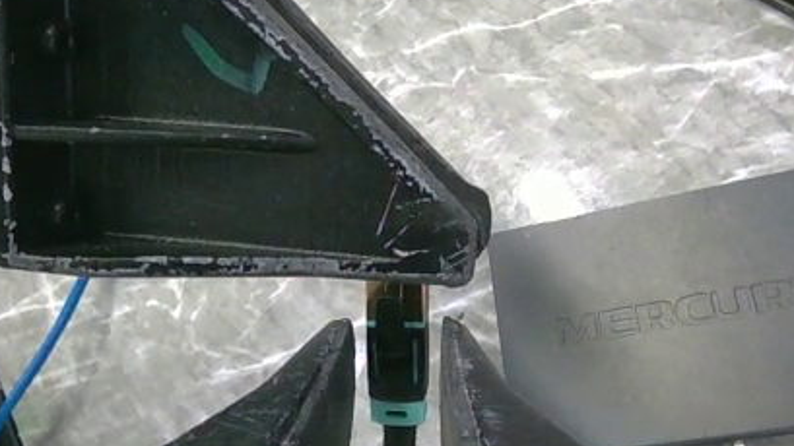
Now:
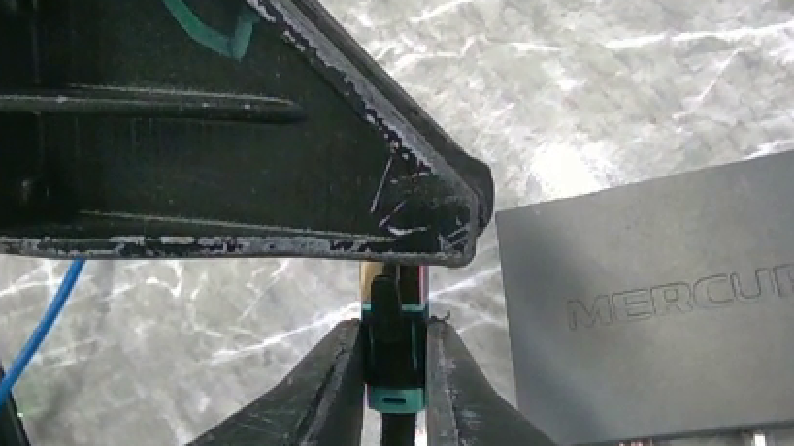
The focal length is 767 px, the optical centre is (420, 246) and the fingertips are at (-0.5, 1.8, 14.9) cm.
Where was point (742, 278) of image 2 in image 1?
[721, 296]
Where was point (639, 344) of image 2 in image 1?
[624, 359]
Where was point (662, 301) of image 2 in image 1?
[646, 318]
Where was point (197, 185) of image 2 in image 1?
[216, 209]
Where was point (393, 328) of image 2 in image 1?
[396, 344]
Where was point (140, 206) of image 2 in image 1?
[163, 228]
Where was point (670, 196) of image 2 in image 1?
[653, 219]
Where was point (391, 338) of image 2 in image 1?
[394, 353]
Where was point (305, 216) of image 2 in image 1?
[316, 238]
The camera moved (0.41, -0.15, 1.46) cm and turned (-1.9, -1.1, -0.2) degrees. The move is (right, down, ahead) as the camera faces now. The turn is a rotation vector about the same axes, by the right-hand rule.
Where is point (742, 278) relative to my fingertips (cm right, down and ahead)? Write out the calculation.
In image 1: (721, 296)
Lens distortion: small
Without the rotation = (721, 296) rotated by (1.9, 1.1, 0.2) degrees = (737, 272)
Disparity in y = 272 − 278 = -6 px, too small to triangulate
Depth by eye ≈ 28.0 cm
Right of the camera = (x − centre x) × depth ÷ focal length = (742 − 420) × 28.0 ÷ 767 = 11.8 cm
Down from the camera = (y − centre y) × depth ÷ focal length = (278 − 246) × 28.0 ÷ 767 = 1.2 cm
Offset = (right, down, depth) − fingertips = (11.8, 1.2, 28.0) − (-0.5, 1.8, 14.9) = (12.3, -0.6, 13.1) cm
Between the fingers? no
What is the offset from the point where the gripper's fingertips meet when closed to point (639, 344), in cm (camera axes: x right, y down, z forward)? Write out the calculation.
In image 1: (624, 359)
Lens distortion: small, but there's too little parallax to triangulate reliably
Depth by eye ≈ 28.7 cm
Right of the camera = (x − centre x) × depth ÷ focal length = (639 − 420) × 28.7 ÷ 767 = 8.2 cm
Down from the camera = (y − centre y) × depth ÷ focal length = (344 − 246) × 28.7 ÷ 767 = 3.7 cm
Offset = (right, down, depth) − fingertips = (8.2, 3.7, 28.7) − (-0.5, 1.8, 14.9) = (8.7, 1.9, 13.8) cm
Between the fingers? no
